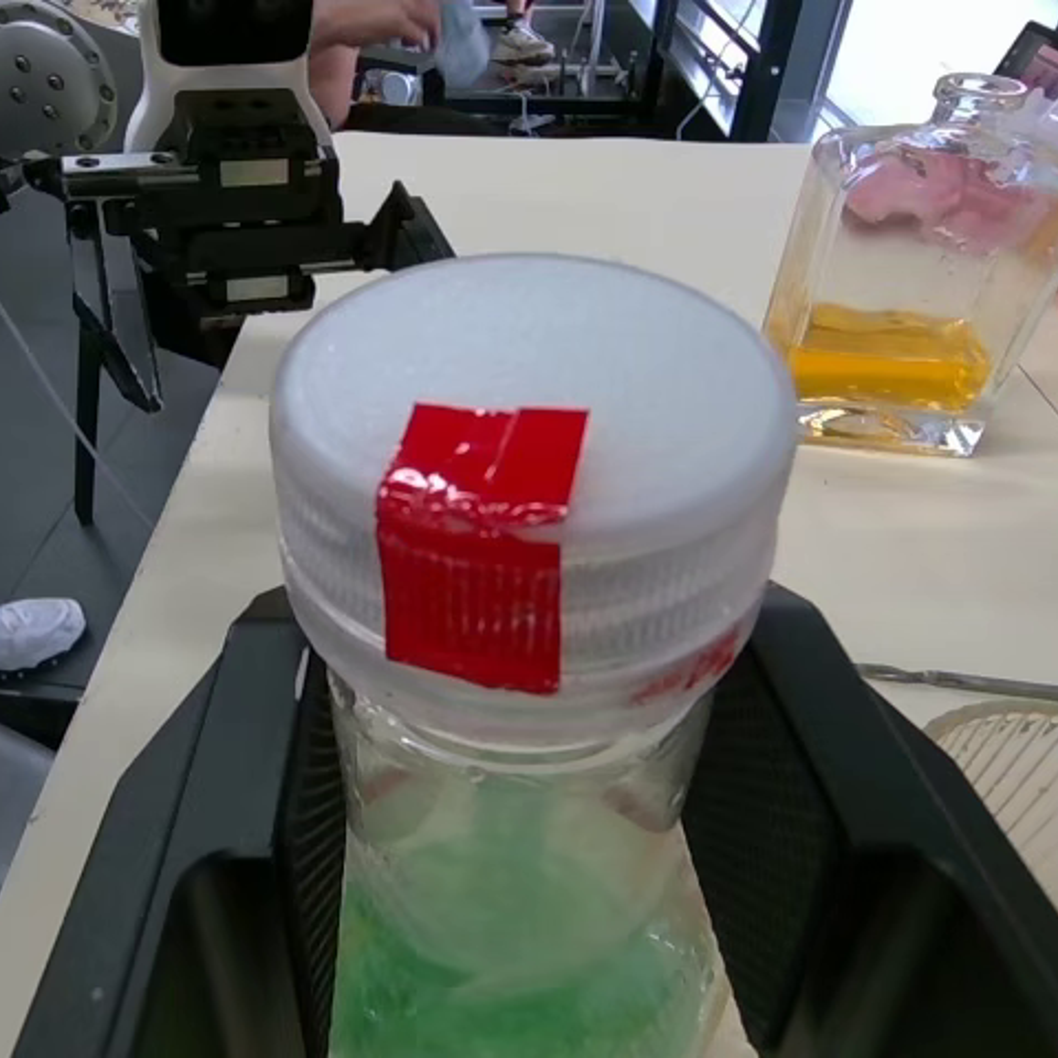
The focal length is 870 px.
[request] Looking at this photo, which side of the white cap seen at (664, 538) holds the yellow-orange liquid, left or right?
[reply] Right
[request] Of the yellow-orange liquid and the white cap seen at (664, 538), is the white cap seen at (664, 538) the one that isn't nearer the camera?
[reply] No
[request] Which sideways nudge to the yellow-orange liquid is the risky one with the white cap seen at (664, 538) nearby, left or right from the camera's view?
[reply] Left
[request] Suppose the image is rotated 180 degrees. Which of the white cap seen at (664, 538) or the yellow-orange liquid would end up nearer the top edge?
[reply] The white cap
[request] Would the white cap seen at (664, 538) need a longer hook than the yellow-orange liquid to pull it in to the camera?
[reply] No
